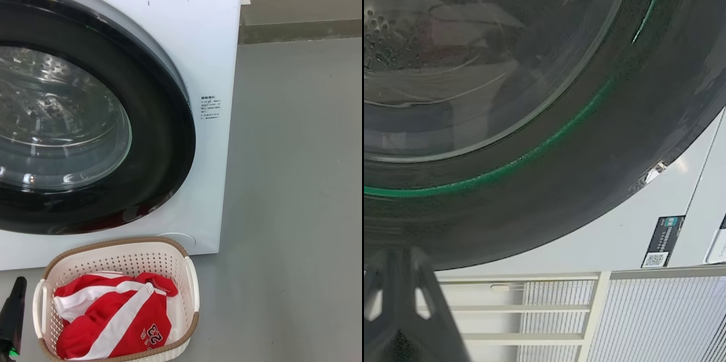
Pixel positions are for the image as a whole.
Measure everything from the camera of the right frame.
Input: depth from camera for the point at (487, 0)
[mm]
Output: 345 mm.
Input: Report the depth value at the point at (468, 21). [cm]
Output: 35.1 cm.
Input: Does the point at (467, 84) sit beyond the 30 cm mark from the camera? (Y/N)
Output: Y.
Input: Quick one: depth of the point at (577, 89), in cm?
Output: 35.5 cm.
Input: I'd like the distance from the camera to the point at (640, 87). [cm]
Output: 34.7 cm.
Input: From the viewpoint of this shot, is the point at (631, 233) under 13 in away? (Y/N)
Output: N.
